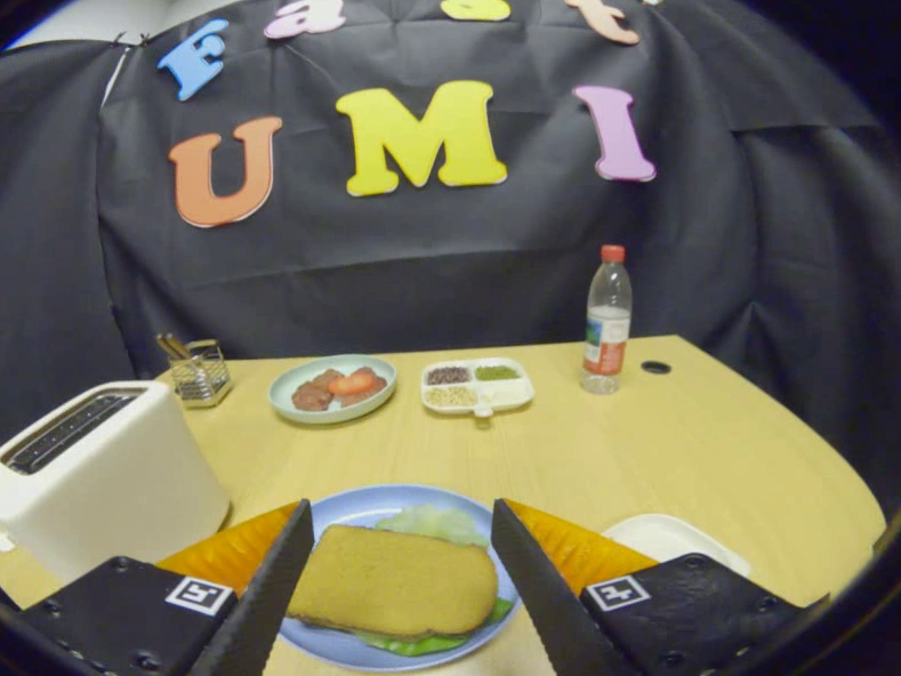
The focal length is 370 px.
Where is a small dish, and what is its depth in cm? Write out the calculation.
Pixel: (343, 361)
Edges: (270, 400), (395, 379)
Apparent span = sqrt((395 - 270)^2 + (400 - 379)^2) = 127 px
Physical span: about 19.8 cm
Distance = focal length * physical span / apparent span = 370 * 19.8 / 127 = 57.7 cm
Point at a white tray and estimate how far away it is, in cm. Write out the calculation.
Pixel: (500, 395)
Edges: (419, 387), (532, 387)
Apparent span = 532 - 419 = 113 px
Physical span: about 16.5 cm
Distance = focal length * physical span / apparent span = 370 * 16.5 / 113 = 54.0 cm
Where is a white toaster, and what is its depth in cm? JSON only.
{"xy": [125, 467], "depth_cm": 18.1}
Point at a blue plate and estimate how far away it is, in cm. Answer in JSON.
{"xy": [359, 507], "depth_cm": 28.2}
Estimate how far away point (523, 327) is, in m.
0.828
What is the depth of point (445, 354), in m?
0.698
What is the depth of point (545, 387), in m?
0.535
